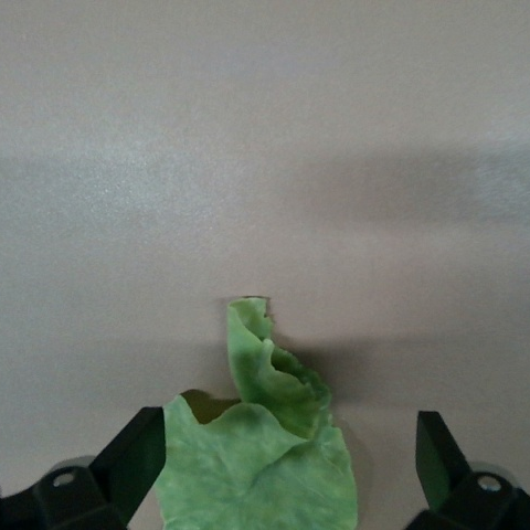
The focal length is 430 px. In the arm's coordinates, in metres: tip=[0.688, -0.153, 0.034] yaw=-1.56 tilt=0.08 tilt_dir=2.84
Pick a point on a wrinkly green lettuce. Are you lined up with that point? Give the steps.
Wrinkly green lettuce: pixel (266, 466)
Where the gripper would land: (295, 404)
Offset right in the image ≈ -0.015 m
Offset up in the image ≈ -0.036 m
Image right, in the arm's axes = (cos(yaw), sin(yaw)) = (cos(-1.56), sin(-1.56)) = (0.011, -1.000)
Image up, in the arm's axes = (-sin(yaw), cos(yaw)) = (1.000, 0.011)
Move = offset right * image right + offset up * image up = -0.015 * (0.011, -1.000) + (-0.036) * (1.000, 0.011) = (-0.036, 0.015) m
Target = tip + move = (0.688, -0.153) + (-0.036, 0.015) = (0.652, -0.138) m
Length of the move = sqrt((-0.036)^2 + 0.015^2) = 0.039 m
Lined up (within 0.02 m)? 0.039 >= 0.02, so no
